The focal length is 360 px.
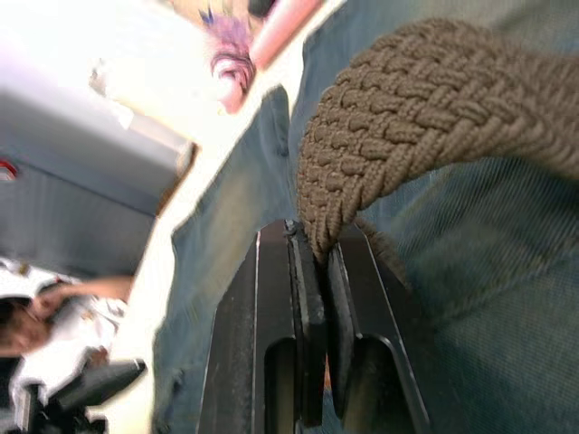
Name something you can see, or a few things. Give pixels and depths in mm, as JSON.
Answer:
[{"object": "braided belt", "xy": [407, 117], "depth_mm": 66}]

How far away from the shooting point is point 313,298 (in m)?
0.064

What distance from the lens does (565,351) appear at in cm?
8.8

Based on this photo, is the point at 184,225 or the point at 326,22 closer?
the point at 326,22

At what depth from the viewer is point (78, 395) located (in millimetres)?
205

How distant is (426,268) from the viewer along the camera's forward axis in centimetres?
13.1

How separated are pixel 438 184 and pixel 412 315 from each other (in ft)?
0.298

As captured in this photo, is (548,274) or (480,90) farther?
(548,274)

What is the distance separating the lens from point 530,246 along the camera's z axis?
104 millimetres

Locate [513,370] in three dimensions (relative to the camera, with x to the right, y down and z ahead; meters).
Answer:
(0.061, 0.043, 0.093)

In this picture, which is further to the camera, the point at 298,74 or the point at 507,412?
the point at 298,74

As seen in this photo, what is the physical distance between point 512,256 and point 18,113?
109.3 cm

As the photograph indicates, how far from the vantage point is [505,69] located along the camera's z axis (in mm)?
65

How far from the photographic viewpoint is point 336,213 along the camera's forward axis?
0.234 ft

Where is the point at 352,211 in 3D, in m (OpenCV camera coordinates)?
(0.013, 0.000, 0.070)

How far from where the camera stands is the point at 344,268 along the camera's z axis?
67 mm

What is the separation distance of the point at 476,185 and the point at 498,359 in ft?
0.189

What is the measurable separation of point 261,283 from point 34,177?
1.062m
